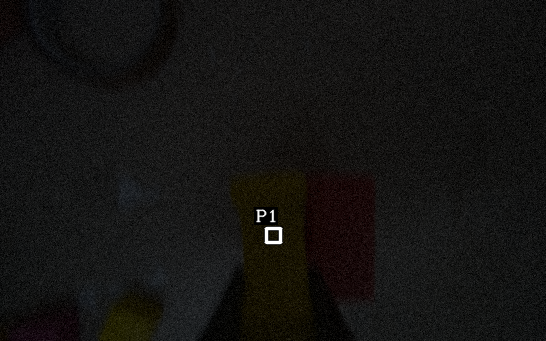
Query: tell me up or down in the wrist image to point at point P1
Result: up
